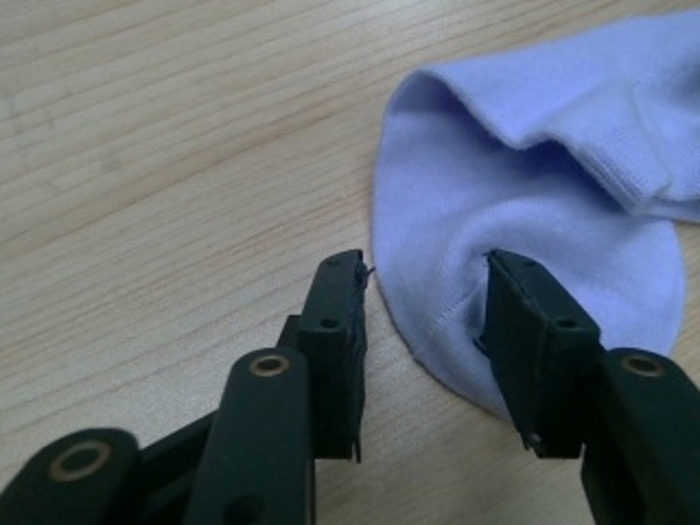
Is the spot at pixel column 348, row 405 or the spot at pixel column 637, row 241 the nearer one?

The spot at pixel column 348, row 405 is closest.

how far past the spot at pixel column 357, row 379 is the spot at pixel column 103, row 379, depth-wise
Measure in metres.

0.031 meters more distance.

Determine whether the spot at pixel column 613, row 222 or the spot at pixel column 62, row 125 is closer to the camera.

The spot at pixel column 613, row 222 is the nearer one.

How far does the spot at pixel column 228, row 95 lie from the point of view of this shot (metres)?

Somewhere near 0.146 meters.

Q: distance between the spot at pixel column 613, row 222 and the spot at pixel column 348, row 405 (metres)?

Around 0.087 meters.

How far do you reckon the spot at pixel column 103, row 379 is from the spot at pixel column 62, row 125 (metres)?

roughly 0.078 meters

